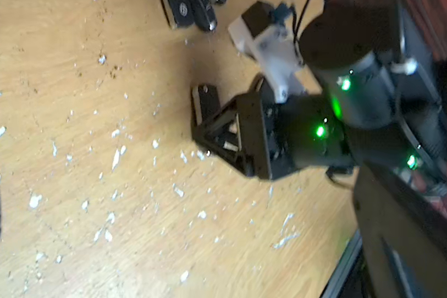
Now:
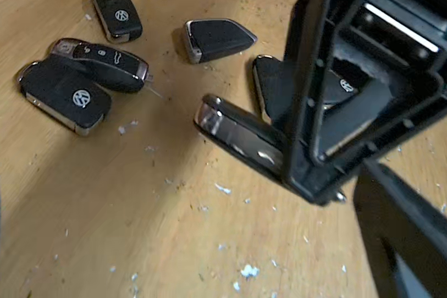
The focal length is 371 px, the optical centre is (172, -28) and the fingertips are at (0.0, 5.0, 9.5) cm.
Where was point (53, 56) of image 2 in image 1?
out of view
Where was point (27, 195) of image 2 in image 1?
[138, 27]
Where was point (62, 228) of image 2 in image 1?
[143, 57]
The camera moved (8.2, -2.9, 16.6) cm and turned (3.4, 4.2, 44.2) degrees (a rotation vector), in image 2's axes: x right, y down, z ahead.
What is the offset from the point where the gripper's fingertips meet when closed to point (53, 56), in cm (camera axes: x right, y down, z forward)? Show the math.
In image 1: out of view, so can't triangulate
Depth ≈ 28.8 cm
Right of the camera ≈ -9.3 cm
Down from the camera ≈ 6.2 cm
From the fingertips = (right, down, depth) − fingertips = (-9.3, 6.2, 28.8) − (0.0, 5.0, 9.5) = (-9.3, 1.2, 19.3) cm
Between the fingers? no
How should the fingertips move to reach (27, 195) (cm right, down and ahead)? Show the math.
In image 1: (138, 27)
Lens distortion: small
Without the rotation = (138, 27) rotated by (-3.4, -4.2, -44.2) degrees = (170, 66)
Shift in x = 170 − 27 = 143 px
Pixels from centre = 170 − 172 = -2 px
Depth = (focal length × move right − pixels from centre × move ahead) / shift = (371 × 8.2 − (-2) × 16.6) / 143 = (3042.2 − (-33.2)) / 143 = 3075.4 / 143 = 21.5 cm
Right of the camera ≈ -8.5 cm
Down from the camera ≈ 12.1 cm
From the fingertips = (right, down, depth) − fingertips = (-8.5, 12.1, 21.5) − (0.0, 5.0, 9.5) = (-8.5, 7.1, 12.0) cm
Between the fingers? no
